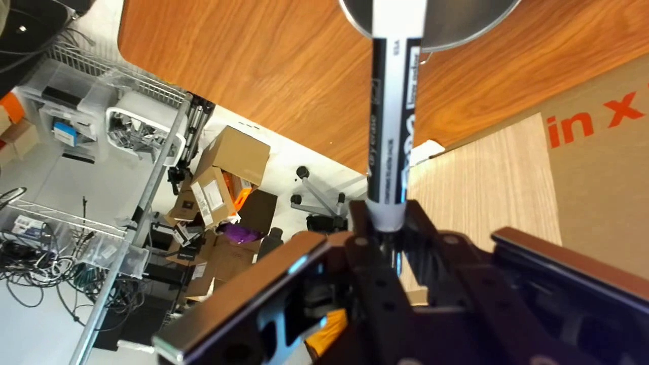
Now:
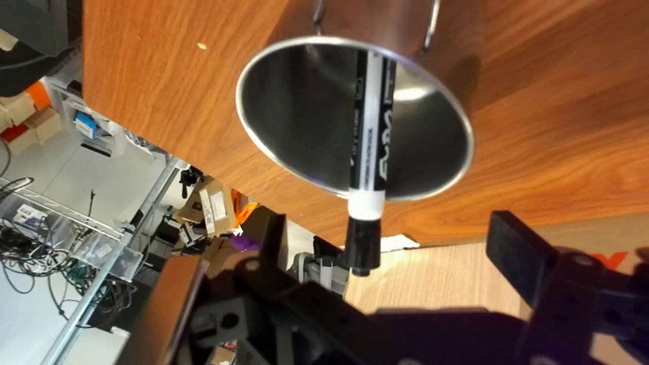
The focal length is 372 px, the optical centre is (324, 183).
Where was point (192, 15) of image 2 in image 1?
out of view
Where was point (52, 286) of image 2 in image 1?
[62, 294]
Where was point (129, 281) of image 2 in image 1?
[139, 277]
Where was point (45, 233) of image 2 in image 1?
[48, 240]
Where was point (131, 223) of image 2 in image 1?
[132, 219]
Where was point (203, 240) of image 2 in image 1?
[198, 237]
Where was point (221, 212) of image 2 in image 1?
[218, 200]
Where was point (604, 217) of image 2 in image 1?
[612, 68]
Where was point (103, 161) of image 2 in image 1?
[87, 169]
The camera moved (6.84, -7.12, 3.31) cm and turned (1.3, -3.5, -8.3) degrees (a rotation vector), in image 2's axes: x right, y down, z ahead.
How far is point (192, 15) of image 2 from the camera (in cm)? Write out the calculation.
In image 1: out of view, so can't triangulate
Depth by eye ≈ 21.5 cm
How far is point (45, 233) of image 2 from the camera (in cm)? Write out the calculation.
In image 1: (48, 240)
Lens distortion: small
With the camera's turn undone = (48, 240) rotated by (-1.3, 3.5, 8.3) degrees = (75, 209)
Parallax in x = 75 − 45 = 30 px
Pixels from centre = 75 − 324 = -249 px
Depth = (focal length × move right − pixels from centre × move ahead) ÷ parallax = (372 × 6.84 − (-249) × 3.31) ÷ 30 = (2544.48 − (-824.19)) ÷ 30 = 3368.67 ÷ 30 = 112.3 cm
